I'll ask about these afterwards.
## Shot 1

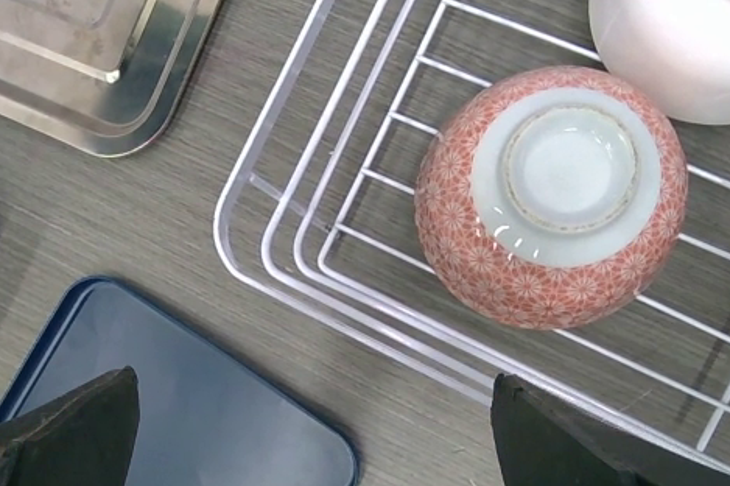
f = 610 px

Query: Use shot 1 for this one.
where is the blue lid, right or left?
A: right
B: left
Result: B: left
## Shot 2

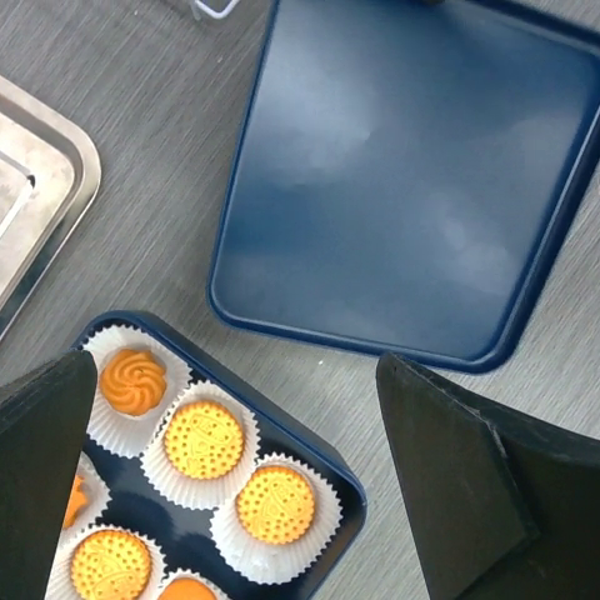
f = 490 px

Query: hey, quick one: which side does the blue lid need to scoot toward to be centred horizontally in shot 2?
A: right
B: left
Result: B: left
